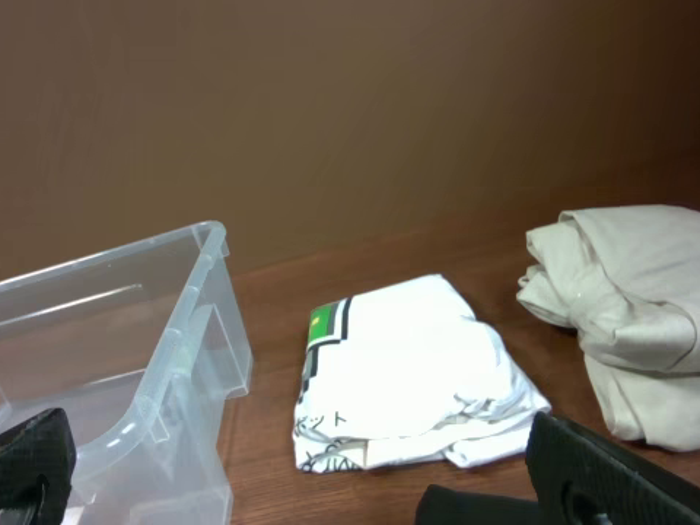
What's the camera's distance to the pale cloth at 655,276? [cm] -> 30.3 cm.
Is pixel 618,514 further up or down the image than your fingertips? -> Down.
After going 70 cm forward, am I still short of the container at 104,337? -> No.
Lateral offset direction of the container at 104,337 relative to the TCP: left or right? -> Left.
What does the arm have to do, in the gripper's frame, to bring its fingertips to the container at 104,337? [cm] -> Left: 21.0 cm, down: 19.4 cm and forward: 32.3 cm.
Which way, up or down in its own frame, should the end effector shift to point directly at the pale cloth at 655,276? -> Down.
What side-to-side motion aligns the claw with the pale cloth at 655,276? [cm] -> Right: 22.0 cm.
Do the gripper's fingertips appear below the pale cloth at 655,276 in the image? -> Yes.
